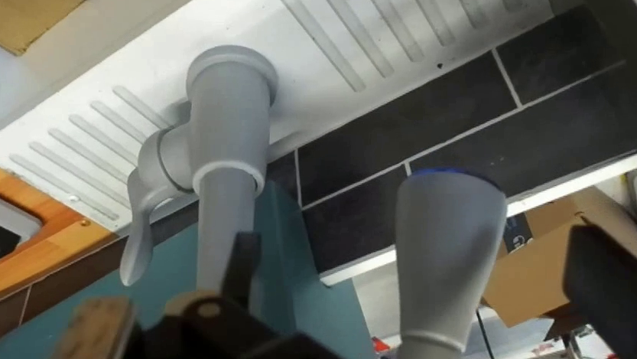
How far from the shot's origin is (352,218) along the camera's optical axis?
0.305m

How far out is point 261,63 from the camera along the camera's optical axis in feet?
1.024

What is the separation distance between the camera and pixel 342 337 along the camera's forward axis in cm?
27.9

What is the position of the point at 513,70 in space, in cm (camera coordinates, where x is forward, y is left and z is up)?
(29.8, -10.3, 5.8)

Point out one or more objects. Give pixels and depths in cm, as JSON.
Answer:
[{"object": "grey tap nozzle", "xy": [448, 256], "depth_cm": 18.4}]

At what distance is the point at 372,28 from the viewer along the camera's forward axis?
302 mm

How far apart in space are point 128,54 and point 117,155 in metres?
0.085

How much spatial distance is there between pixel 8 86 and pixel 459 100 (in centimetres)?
30.6

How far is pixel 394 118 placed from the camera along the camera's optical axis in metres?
0.332

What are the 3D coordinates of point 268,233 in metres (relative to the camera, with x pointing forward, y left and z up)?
(0.283, 0.025, -0.027)

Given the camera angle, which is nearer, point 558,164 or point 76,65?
point 558,164

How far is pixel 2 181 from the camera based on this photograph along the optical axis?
38.3 centimetres

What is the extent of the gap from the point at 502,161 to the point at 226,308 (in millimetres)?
194

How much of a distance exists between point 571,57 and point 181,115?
220mm

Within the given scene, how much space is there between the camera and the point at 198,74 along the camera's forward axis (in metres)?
0.314

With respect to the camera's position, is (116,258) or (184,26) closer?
(184,26)

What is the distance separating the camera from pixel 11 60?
1.358ft

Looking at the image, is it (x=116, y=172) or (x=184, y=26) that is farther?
(x=116, y=172)
